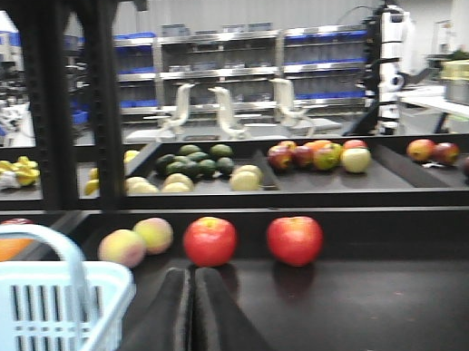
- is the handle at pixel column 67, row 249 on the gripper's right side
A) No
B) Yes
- A
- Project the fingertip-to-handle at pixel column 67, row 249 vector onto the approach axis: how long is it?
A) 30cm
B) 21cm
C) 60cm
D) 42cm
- B
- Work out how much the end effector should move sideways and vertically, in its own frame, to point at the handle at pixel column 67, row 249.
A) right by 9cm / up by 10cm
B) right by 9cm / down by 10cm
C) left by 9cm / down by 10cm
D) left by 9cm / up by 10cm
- C
